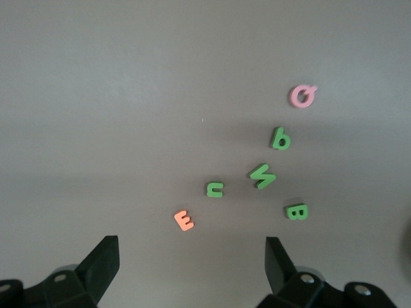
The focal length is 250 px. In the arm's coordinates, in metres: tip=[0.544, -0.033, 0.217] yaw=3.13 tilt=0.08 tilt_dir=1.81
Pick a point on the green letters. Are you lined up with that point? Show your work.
Green letters: pixel (210, 192)
Going straight down, the gripper lands at: (198, 172)
Error right in the picture ≈ 0.018 m
Error up in the picture ≈ -0.031 m
Picture right, in the arm's axes = (cos(yaw), sin(yaw)) = (cos(3.13), sin(3.13)) = (-1.000, 0.012)
Picture up, in the arm's axes = (-sin(yaw), cos(yaw)) = (-0.012, -1.000)
Move = error right · picture right + error up · picture up = 0.018 · (-1.000, 0.012) + (-0.031) · (-0.012, -1.000) = (-0.018, 0.031) m
Goal = tip + move = (0.544, -0.033) + (-0.018, 0.031) = (0.526, -0.002) m
Length of the move = √((-0.018)² + 0.031²) = 0.036 m
Lined up (within 0.02 m)? 0.036 ≥ 0.02, so no
